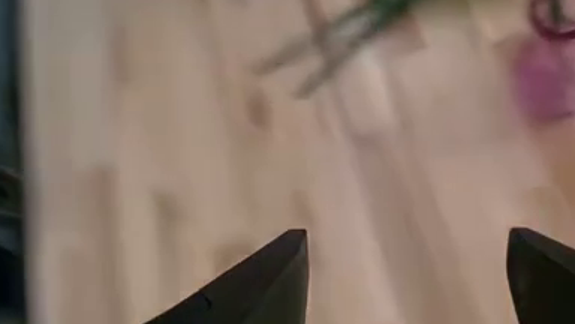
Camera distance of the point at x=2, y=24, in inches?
24
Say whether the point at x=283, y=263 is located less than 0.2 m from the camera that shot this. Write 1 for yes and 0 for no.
1
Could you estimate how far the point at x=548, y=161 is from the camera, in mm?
312
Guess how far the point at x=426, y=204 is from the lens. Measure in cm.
34
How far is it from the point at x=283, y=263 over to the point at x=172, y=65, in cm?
42
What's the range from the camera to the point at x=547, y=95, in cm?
32
